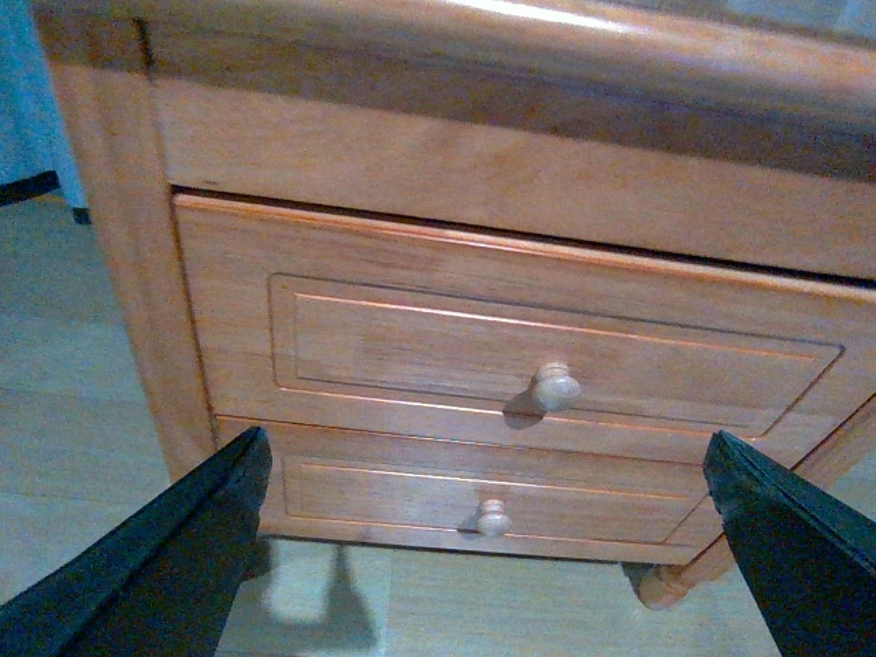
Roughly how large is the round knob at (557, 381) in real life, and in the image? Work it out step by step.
Actual span: about 2.4 cm
Opposite edges: (557, 363), (557, 409)
Apparent span = 409 - 363 = 46 px
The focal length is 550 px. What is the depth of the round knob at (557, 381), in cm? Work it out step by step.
Distance = focal length * actual span / apparent span = 550 * 2.4 / 46 = 28.7 cm
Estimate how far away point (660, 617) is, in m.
0.536
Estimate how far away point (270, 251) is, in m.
0.241
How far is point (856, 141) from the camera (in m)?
0.207
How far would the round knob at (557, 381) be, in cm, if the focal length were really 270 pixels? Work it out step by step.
Distance = focal length * actual span / apparent span = 270 * 2.4 / 46 = 14.1 cm
